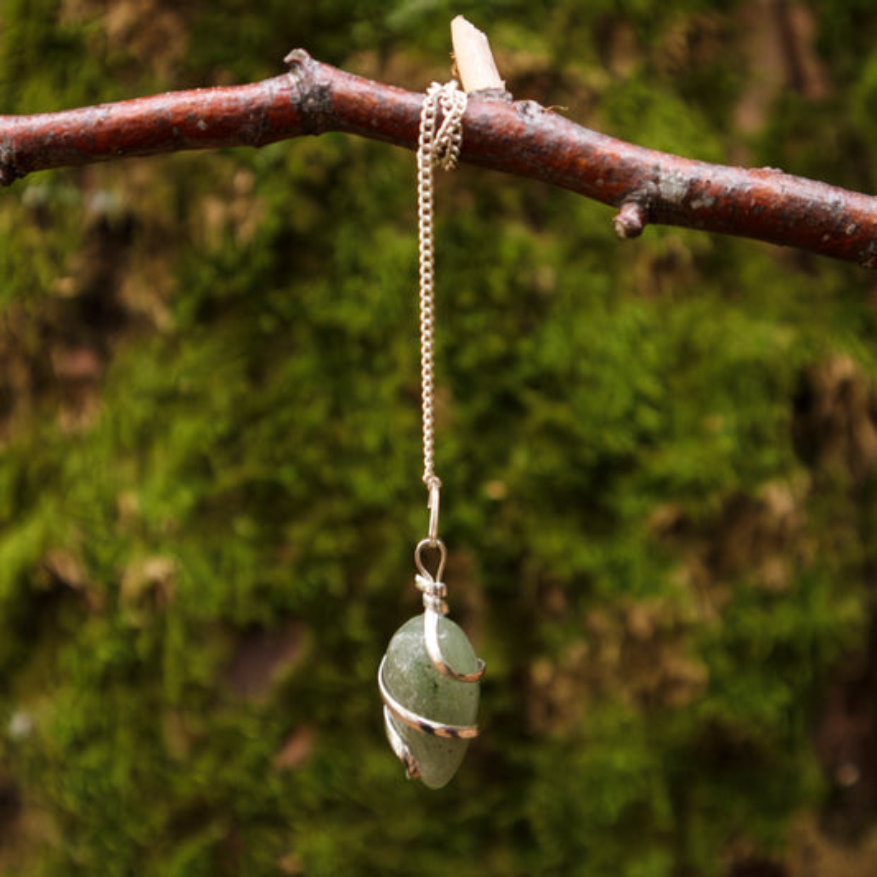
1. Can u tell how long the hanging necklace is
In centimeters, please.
10
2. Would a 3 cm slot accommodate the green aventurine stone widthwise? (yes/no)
yes
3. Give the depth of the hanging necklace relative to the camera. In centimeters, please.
20
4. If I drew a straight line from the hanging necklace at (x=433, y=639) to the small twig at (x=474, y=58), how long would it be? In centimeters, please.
9
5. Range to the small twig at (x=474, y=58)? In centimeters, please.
20
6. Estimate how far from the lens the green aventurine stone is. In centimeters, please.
20
